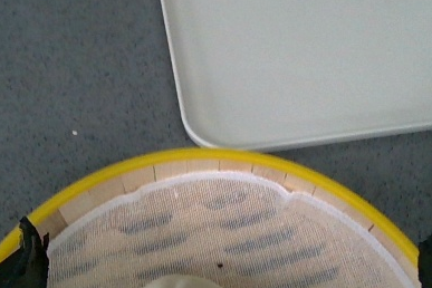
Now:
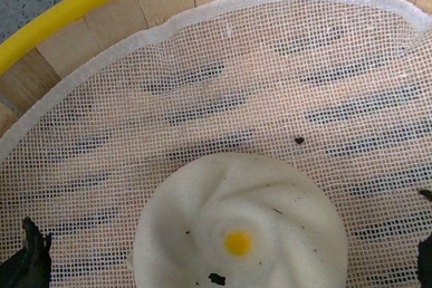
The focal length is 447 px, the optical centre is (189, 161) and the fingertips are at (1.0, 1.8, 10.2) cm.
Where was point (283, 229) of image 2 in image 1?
out of view
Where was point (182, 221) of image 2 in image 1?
out of view
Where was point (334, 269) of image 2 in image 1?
out of view
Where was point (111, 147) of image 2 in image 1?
[98, 270]
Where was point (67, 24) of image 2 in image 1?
[78, 194]
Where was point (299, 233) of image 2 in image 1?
out of view
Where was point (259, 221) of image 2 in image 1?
out of view
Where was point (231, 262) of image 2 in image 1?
out of view
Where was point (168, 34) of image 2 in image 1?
[137, 197]
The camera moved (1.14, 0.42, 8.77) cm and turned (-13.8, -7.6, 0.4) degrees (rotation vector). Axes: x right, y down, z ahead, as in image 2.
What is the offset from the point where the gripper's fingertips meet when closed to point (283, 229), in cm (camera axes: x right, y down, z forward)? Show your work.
Match in image 1: out of view, so can't triangulate
Estimated depth: about 10.5 cm
Right of the camera = (x - centre x) * depth / focal length = (283 - 189) * 10.5 / 447 = 2.2 cm
Down from the camera = (y - centre y) * depth / focal length = (229 - 161) * 10.5 / 447 = 1.6 cm
Offset = (right, down, depth) - fingertips = (2.2, 1.6, 10.5) - (1.0, 1.8, 10.2) = (1.2, -0.2, 0.3) cm
If I closed now, would that point be between the fingertips? yes
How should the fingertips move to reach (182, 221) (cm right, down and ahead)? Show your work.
Match in image 1: out of view, so can't triangulate
Estimated depth: about 11.0 cm
Right of the camera = (x - centre x) * depth / focal length = (182 - 189) * 11.0 / 447 = -0.2 cm
Down from the camera = (y - centre y) * depth / focal length = (221 - 161) * 11.0 / 447 = 1.5 cm
Offset = (right, down, depth) - fingertips = (-0.2, 1.5, 11.0) - (1.0, 1.8, 10.2) = (-1.2, -0.3, 0.8) cm
If I closed now, would that point be between the fingertips? maybe
